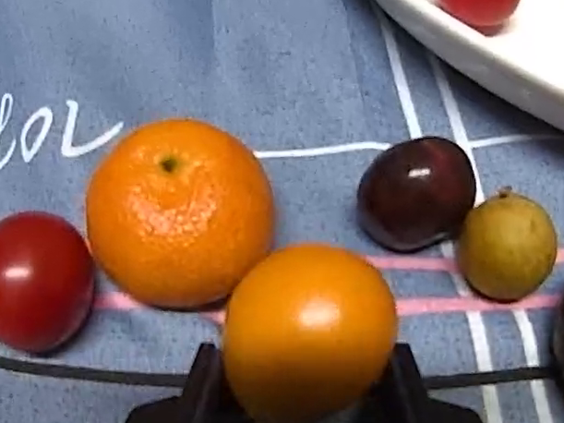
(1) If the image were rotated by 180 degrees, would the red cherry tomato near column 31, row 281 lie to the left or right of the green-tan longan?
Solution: right
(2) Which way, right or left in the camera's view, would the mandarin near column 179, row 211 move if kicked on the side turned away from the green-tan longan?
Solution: right
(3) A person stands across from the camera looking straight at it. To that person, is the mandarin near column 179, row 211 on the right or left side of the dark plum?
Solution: right
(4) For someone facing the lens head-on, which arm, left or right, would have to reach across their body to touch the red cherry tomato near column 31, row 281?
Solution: left
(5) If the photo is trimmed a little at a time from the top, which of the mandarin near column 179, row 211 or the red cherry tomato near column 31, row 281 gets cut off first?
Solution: the mandarin
